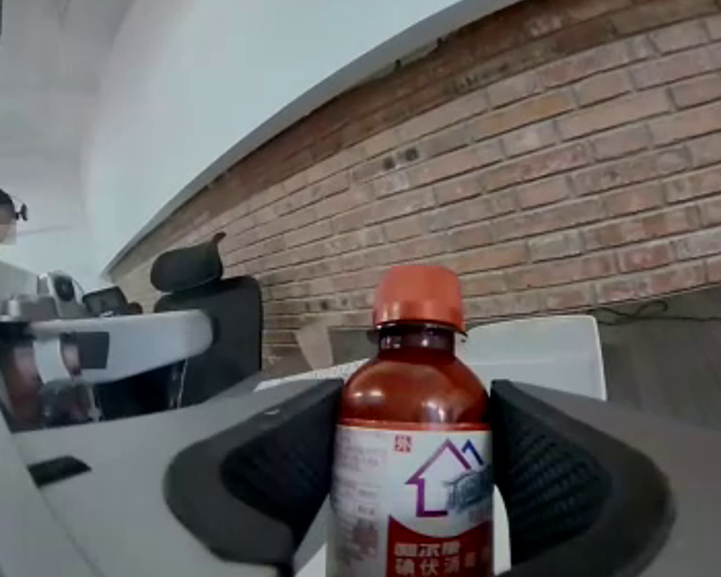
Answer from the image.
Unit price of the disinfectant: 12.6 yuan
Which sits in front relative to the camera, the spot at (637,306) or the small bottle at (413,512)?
the small bottle at (413,512)
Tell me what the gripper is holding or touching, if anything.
It is holding a reddish-brown bottle with a red cap.
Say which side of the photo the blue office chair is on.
The chair is black, and it's on the left.
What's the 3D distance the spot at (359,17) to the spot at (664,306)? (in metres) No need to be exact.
0.90 m
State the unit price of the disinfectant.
12.6 yuan
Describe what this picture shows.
A gripper with dark, textured fingers holds a reddish-brown bottle with a printed label in a room with a brick wall and a black chair.
